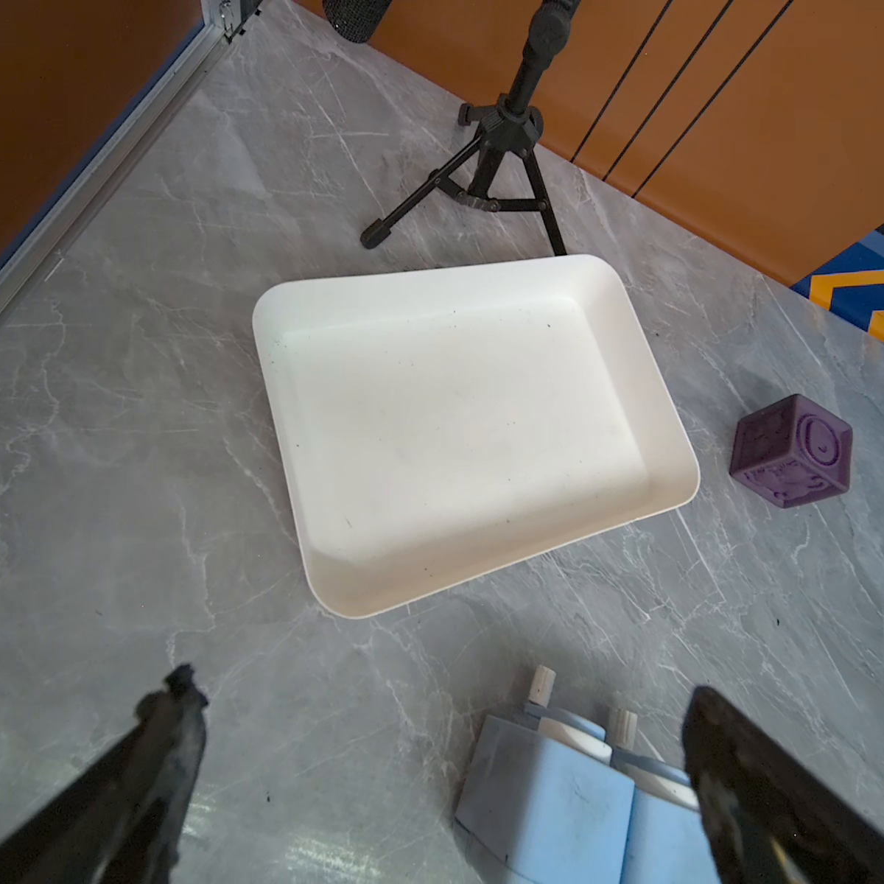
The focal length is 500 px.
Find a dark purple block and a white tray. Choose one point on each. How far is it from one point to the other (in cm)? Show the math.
Dark purple block: at (790, 462), depth ≈ 36.7 cm
White tray: at (481, 434), depth ≈ 34.9 cm
Difference across the image ≈ 23.2 cm
Depth difference = 36.7 - 34.9 = 1.8 cm
Distance = √(difference across the image² + depth difference²) = √(23.2² + 1.8²) = 23.3 cm
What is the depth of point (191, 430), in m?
0.296
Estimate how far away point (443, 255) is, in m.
0.392
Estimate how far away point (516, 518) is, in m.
0.337
